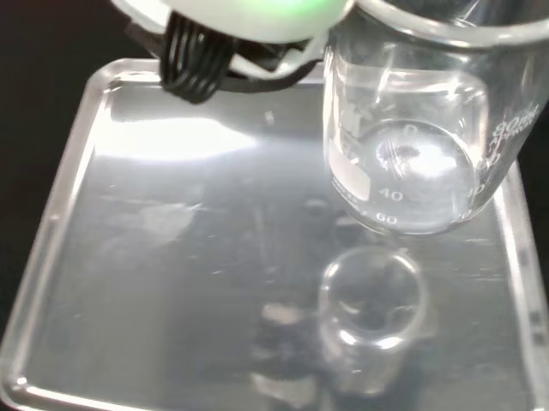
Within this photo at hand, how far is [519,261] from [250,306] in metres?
0.15

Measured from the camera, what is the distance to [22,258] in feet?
0.99

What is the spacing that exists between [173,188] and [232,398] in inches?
5.10

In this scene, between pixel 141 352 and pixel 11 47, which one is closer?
pixel 141 352

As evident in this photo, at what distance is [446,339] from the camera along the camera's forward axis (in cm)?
26.7

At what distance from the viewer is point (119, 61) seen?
0.37m

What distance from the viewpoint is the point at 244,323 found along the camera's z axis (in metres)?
0.28

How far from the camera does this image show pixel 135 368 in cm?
26.9

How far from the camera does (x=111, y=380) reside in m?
0.27

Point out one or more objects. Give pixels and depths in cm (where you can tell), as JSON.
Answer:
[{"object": "beaker", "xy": [412, 136]}, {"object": "pan", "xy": [171, 283], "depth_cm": 29.1}]

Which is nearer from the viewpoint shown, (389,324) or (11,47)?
(389,324)

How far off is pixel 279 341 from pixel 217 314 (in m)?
0.04

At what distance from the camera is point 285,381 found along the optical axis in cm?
26.1

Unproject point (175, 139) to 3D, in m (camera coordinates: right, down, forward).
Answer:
(-0.066, -0.044, 0.339)

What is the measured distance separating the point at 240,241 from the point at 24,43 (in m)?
0.23

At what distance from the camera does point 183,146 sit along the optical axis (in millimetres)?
336

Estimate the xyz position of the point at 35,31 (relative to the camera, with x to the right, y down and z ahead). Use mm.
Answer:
(-179, -130, 392)
